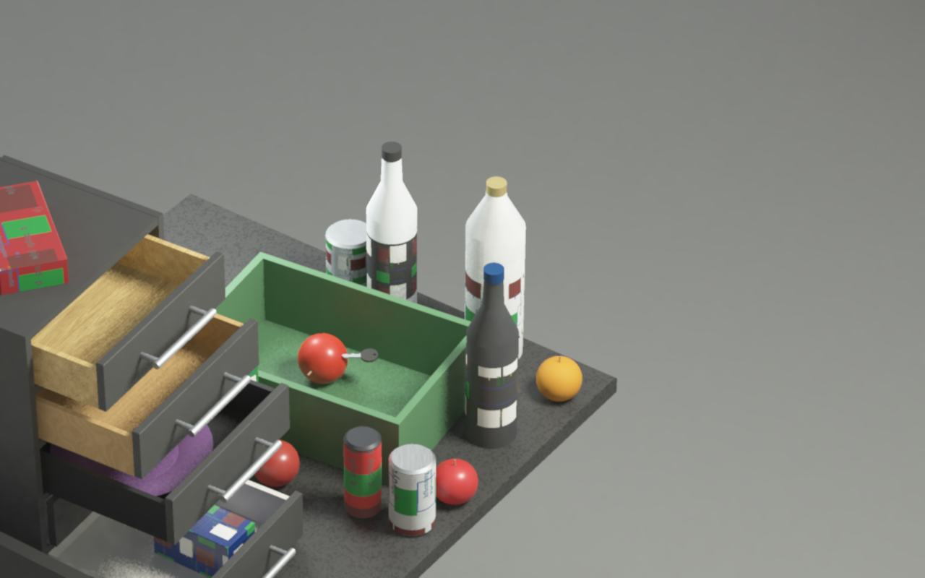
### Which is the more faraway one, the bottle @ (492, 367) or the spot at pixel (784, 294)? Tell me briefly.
The spot at pixel (784, 294) is the farther one.

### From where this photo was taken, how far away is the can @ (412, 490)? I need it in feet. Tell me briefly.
It's 17.0 feet away.

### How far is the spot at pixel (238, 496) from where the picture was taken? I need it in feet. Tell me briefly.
About 17.2 feet from the camera.

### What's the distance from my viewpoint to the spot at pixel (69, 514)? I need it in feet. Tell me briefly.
Depth: 16.6 feet.

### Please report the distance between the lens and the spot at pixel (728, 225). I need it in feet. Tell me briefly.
Around 23.8 feet.

